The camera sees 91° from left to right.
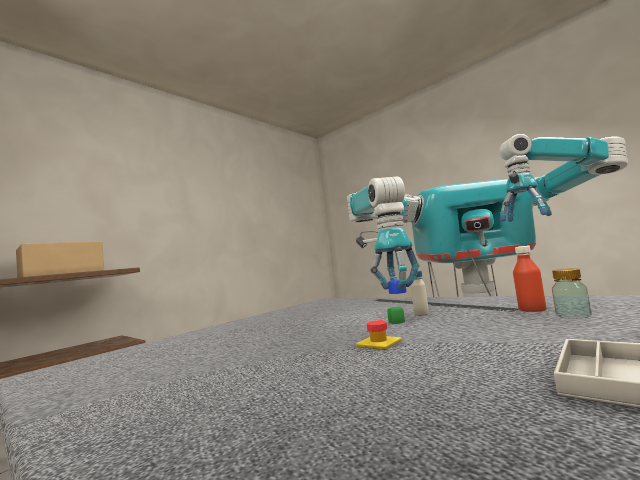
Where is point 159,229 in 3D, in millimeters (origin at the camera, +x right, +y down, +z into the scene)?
(-1337, -87, 2628)

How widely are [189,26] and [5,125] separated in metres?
1.337

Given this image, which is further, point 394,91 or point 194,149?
point 394,91

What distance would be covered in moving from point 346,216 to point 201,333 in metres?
3.187

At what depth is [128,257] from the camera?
7.977 feet

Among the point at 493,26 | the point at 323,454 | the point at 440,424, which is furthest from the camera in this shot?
the point at 493,26

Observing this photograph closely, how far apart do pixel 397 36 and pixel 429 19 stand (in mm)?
247

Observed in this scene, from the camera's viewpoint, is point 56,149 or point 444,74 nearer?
point 56,149

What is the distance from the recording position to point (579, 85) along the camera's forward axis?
245.4 centimetres

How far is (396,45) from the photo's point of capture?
2.564 m

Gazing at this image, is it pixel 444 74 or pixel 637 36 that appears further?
pixel 444 74

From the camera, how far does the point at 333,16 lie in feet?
7.154

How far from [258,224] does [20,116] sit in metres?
1.963

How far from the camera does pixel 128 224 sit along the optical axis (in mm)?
2462

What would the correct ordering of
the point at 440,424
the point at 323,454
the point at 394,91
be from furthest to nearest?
the point at 394,91 > the point at 440,424 > the point at 323,454

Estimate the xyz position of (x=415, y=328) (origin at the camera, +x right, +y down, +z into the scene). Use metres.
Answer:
(0.213, 0.197, 0.702)

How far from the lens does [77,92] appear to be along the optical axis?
232.9cm

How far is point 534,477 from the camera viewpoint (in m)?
0.227

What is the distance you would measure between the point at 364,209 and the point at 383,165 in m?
2.967

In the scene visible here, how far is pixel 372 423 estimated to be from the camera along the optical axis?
12.85 inches

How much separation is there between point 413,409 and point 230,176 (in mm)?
3149

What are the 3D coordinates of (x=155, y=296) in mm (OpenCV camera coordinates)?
(-1322, 454, 2536)

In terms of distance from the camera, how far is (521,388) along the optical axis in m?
0.364
